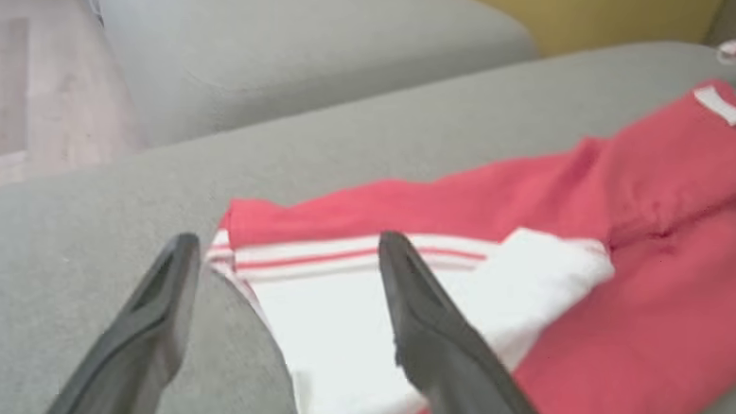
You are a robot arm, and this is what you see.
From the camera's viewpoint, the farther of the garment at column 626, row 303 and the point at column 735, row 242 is the point at column 735, row 242.
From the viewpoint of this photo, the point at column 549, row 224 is 24 centimetres away.
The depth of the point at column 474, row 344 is 8 centimetres.
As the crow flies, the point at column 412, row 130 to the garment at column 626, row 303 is 19 centimetres.
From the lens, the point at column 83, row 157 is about 92 centimetres away.
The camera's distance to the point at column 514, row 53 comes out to 70 centimetres.
